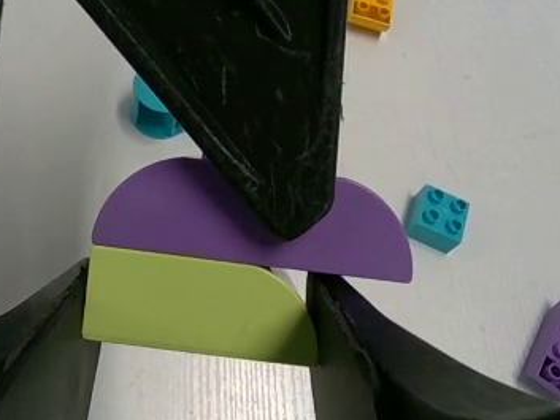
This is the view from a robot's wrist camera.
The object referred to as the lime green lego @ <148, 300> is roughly 44 millimetres long.
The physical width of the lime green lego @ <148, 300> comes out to 18 millimetres.
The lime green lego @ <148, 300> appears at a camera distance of 121 millimetres.
